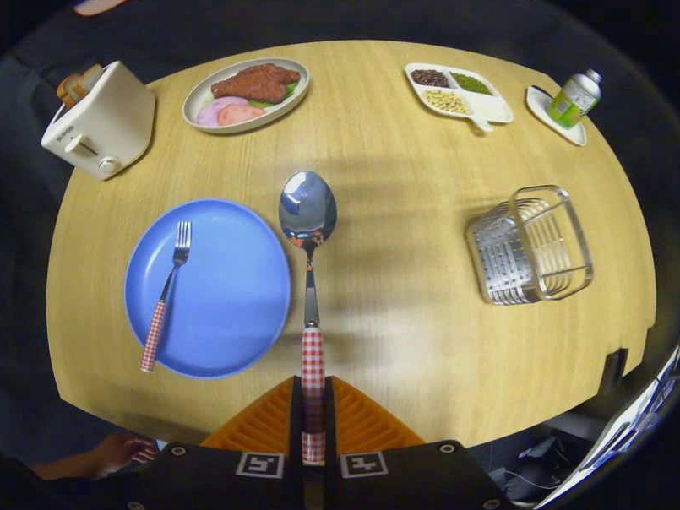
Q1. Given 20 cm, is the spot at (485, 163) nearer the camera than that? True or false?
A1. false

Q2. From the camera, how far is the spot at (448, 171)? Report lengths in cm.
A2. 30.0 cm

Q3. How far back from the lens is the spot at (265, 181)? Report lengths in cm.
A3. 31.0 cm

